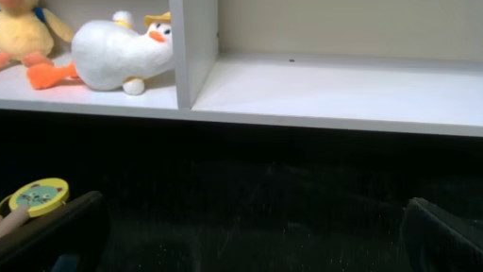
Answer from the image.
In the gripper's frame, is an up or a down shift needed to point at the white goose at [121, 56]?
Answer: down
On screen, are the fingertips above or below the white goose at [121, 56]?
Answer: below
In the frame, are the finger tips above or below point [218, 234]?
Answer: above
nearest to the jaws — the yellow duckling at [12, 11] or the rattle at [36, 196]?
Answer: the rattle
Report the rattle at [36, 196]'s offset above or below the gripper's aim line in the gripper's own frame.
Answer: 14.6 cm down
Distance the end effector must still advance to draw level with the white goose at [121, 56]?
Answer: ~22.2 cm
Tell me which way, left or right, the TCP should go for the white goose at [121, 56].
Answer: left
